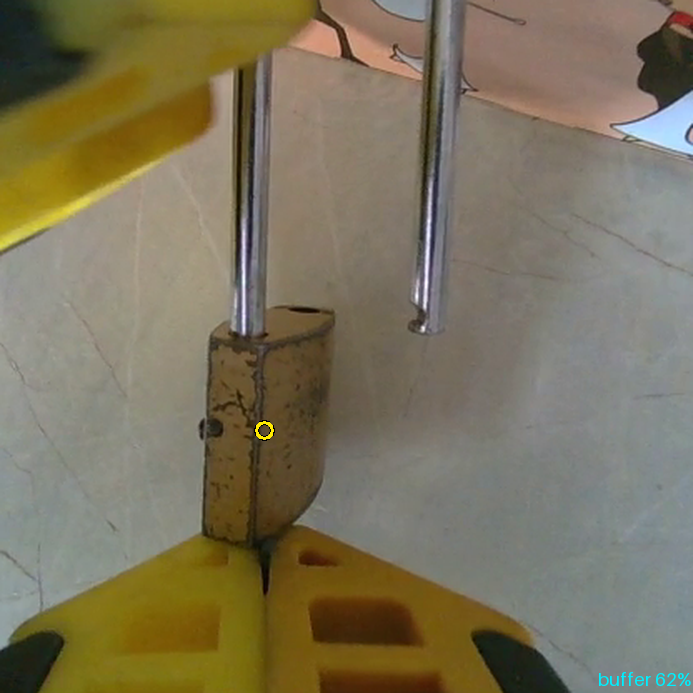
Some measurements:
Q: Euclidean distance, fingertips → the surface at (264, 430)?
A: 2.5cm
